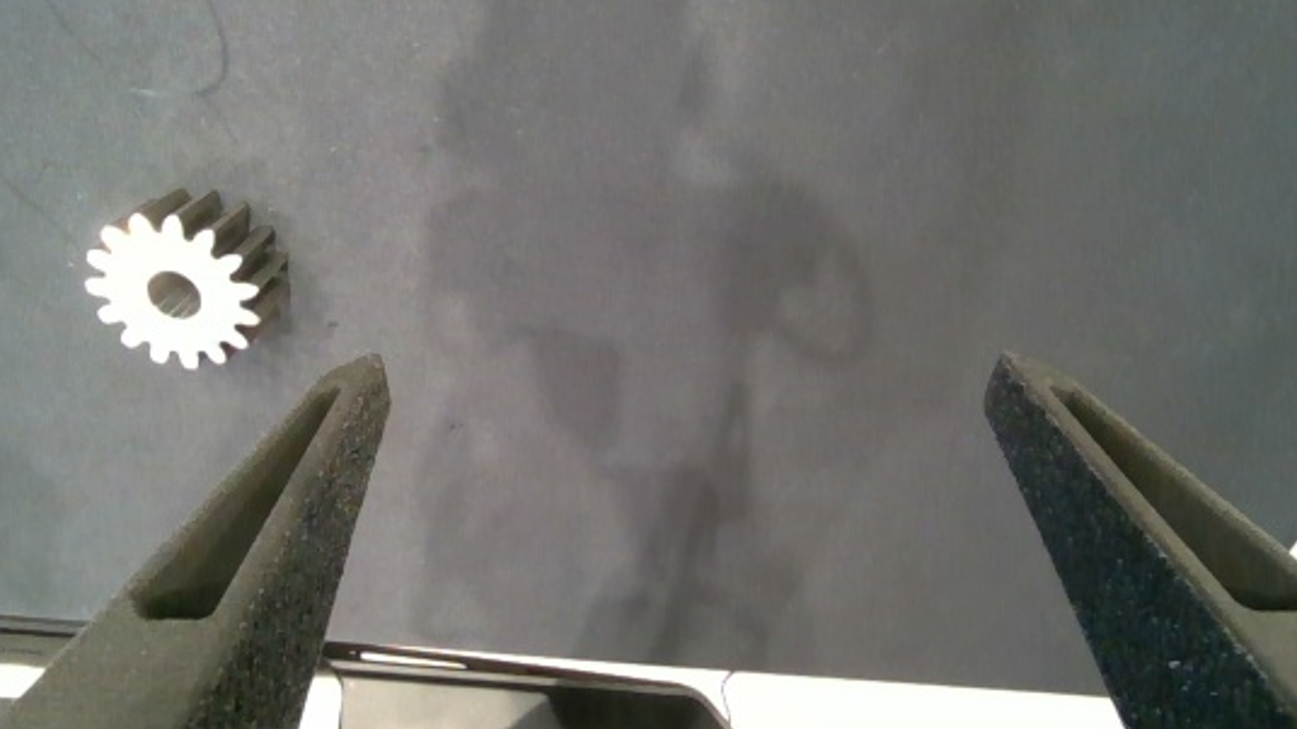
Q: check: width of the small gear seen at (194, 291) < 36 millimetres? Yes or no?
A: No.
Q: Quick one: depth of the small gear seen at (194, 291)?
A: 249 millimetres.
